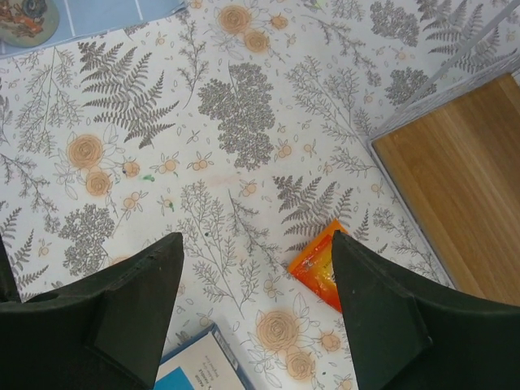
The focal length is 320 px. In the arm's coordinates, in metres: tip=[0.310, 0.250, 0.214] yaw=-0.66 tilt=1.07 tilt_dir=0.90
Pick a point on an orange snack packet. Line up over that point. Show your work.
Orange snack packet: pixel (311, 267)
Spot straight below the gripper: (254, 253)
Error right in the picture ≈ 0.057 m
Error up in the picture ≈ -0.014 m
Picture right, in the arm's axes = (cos(yaw), sin(yaw)) = (cos(-0.66), sin(-0.66)) = (0.790, -0.613)
Picture up, in the arm's axes = (-sin(yaw), cos(yaw)) = (0.613, 0.790)
Move = error right × picture right + error up × picture up = 0.057 × (0.790, -0.613) + (-0.014) × (0.613, 0.790) = (0.036, -0.046) m
Goal = tip + move = (0.310, 0.250) + (0.036, -0.046) = (0.346, 0.204) m
Distance to move = √(0.036² + (-0.046)²) = 0.058 m
Already lined up (within 0.02 m)? 0.058 ≥ 0.02, so no
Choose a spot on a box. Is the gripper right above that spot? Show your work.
Box: pixel (203, 365)
Spot straight below the gripper: (254, 253)
Error right in the picture ≈ -0.047 m
Error up in the picture ≈ -0.103 m
Picture right, in the arm's axes = (cos(yaw), sin(yaw)) = (cos(-0.66), sin(-0.66)) = (0.790, -0.613)
Picture up, in the arm's axes = (-sin(yaw), cos(yaw)) = (0.613, 0.790)
Move = error right × picture right + error up × picture up = -0.047 × (0.790, -0.613) + (-0.103) × (0.613, 0.790) = (-0.100, -0.053) m
Goal = tip + move = (0.310, 0.250) + (-0.100, -0.053) = (0.210, 0.197) m
Distance to move = √((-0.100)² + (-0.053)²) = 0.113 m
Lined up (within 0.02 m)? 0.113 ≥ 0.02, so no
